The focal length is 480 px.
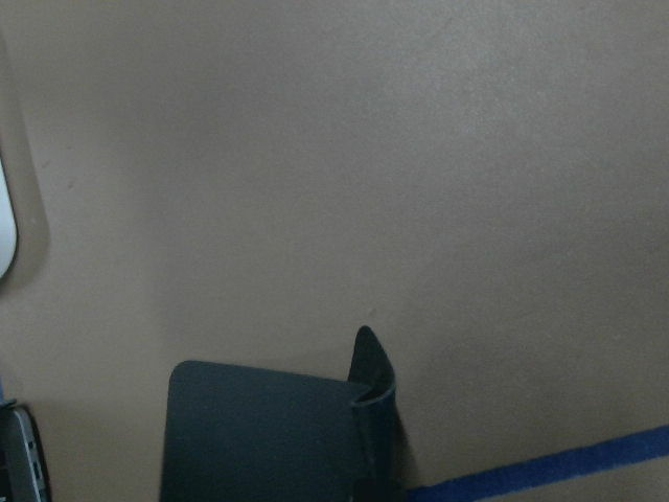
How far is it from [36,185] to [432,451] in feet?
0.777

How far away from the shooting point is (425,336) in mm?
195

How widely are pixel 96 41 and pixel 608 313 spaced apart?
0.900 ft

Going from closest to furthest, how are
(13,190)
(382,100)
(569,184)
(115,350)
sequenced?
(569,184) → (382,100) → (115,350) → (13,190)

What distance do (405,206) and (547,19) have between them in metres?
0.094

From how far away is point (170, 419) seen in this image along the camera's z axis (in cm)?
22.2

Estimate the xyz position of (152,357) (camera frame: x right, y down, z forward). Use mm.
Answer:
(-87, 51, 229)

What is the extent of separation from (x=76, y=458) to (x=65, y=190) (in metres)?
0.134

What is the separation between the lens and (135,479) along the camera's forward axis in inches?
8.86

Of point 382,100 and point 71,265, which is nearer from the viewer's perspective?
point 382,100

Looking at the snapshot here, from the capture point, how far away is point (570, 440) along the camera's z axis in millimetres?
178

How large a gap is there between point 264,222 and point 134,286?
7.4 cm

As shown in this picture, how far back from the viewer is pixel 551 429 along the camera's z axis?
0.591 ft

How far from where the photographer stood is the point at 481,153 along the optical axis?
196 millimetres

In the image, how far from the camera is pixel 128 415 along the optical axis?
9.03 inches

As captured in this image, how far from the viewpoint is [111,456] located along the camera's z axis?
0.754ft

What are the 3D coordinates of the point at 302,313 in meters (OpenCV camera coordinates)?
(-0.014, 0.028, 0.210)

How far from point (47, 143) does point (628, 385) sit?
29.2 centimetres

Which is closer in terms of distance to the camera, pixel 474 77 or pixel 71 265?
pixel 474 77

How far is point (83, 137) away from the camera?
0.251 m

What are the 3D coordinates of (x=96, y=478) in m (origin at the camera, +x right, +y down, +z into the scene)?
(-0.114, 0.110, 0.231)

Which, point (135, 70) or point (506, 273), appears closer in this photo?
point (506, 273)

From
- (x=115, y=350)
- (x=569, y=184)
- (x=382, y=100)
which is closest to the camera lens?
(x=569, y=184)
